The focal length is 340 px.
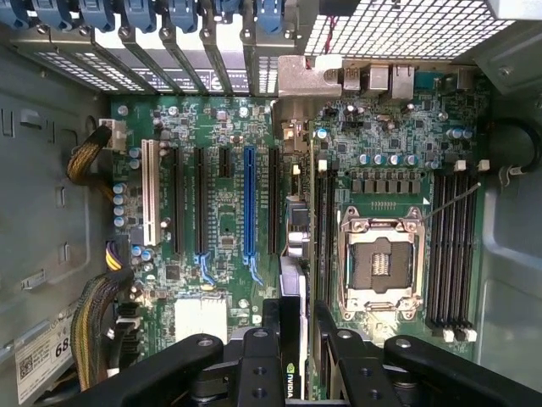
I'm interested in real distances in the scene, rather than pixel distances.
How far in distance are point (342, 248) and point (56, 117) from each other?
9.23 inches

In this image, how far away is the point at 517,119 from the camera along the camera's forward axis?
0.25m

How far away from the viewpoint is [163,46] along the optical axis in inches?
6.93

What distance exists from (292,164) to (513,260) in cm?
19.2

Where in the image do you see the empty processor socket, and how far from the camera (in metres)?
(378,264), 0.292 metres

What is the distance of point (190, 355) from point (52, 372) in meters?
0.18

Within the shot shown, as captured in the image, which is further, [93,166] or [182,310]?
[182,310]

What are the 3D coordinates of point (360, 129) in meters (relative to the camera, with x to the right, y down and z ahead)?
(0.075, -0.065, 0.281)

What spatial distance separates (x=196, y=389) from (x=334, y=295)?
0.21 m

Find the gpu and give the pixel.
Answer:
(292, 254)

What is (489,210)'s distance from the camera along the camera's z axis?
0.960 feet

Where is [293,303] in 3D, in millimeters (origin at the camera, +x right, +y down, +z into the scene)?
(10, 44, 151)

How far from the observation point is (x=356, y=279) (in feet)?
0.96

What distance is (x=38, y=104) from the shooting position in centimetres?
19.8

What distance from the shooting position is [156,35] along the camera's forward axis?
0.550ft

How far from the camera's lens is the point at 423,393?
0.10 m

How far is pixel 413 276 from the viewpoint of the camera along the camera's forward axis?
29.5cm

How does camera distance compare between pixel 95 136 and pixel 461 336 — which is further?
pixel 461 336

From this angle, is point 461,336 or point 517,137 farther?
point 461,336
